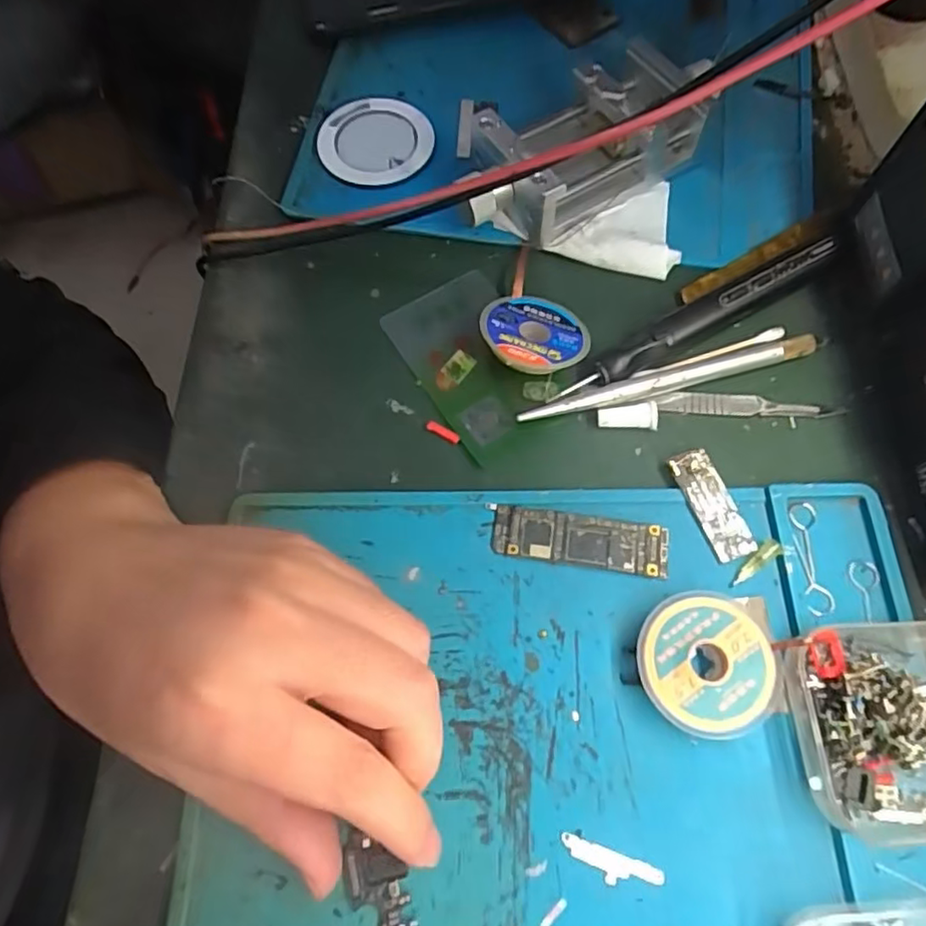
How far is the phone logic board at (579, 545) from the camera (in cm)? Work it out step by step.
Edges: (491, 529), (668, 553)
Physical size across the line of sight ≈ 6.7 cm
Size in pixels = √((668 - 491)² + (553 - 529)²) = 179 px
Focal length ≈ 620 px
Distance from the camera = focal length × physical size / size in pixels = 620 × 6.7 / 179 = 23.2 cm
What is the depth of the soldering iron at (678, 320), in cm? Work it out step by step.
Edges: (549, 400), (836, 241)
Physical size across the line of sight ≈ 13.6 cm
Size in pixels = √((836 - 549)² + (400 - 241)²) = 328 px
Distance from the camera = focal length × physical size / size in pixels = 620 × 13.6 / 328 = 25.7 cm
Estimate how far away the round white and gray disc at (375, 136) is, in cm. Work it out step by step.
Edges: (315, 142), (435, 142)
Physical size across the line of sight ≈ 6.0 cm
Size in pixels = 435 - 315 = 120 px
Distance from the camera = focal length × physical size / size in pixels = 620 × 6.0 / 120 = 31.0 cm
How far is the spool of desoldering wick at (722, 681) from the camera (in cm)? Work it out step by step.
Edges: (706, 593), (706, 738)
Physical size across the line of sight ≈ 4.9 cm
Size in pixels = 738 - 593 = 145 px
Distance from the camera = focal length × physical size / size in pixels = 620 × 4.9 / 145 = 21.0 cm
